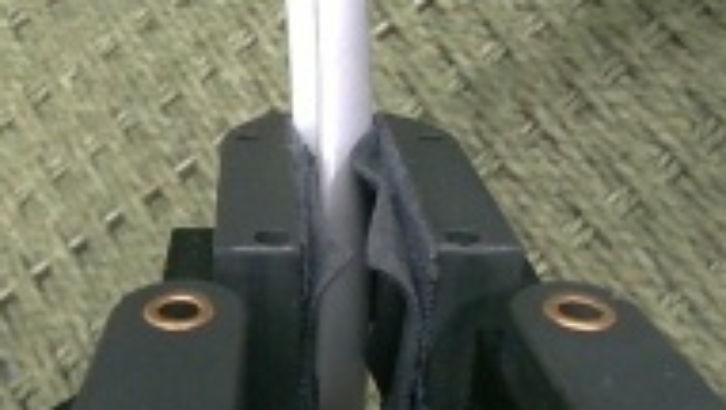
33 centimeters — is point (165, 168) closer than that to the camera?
Yes.
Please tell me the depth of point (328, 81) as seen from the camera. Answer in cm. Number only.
10.3
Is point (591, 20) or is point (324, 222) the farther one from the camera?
point (591, 20)
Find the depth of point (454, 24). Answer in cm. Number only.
22.2
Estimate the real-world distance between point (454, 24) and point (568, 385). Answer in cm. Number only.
16.5
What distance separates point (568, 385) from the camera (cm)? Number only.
6.9
